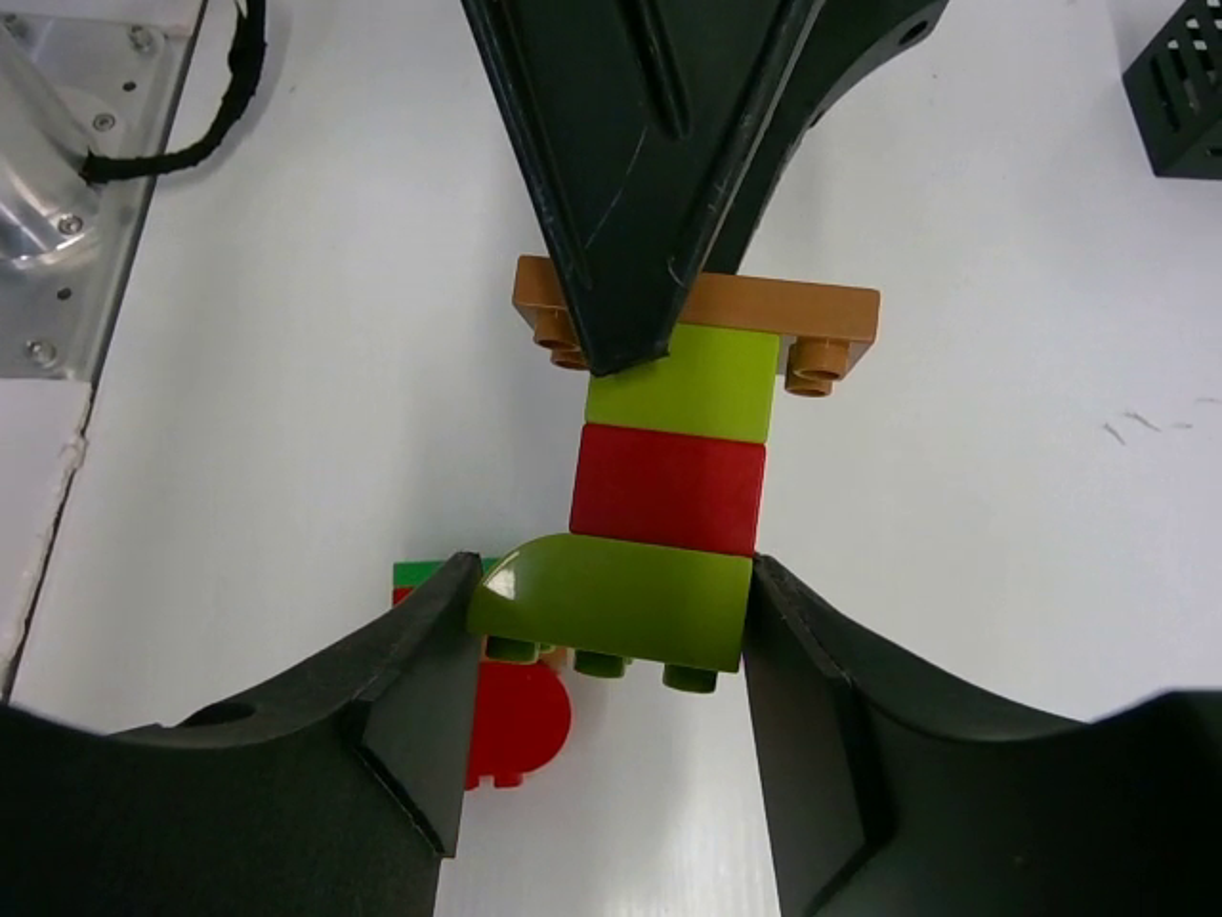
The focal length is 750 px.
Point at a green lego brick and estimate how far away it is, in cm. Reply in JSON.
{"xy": [711, 390], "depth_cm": 12.7}
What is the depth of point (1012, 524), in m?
0.334
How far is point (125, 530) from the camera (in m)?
0.304
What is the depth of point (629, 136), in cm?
10.9
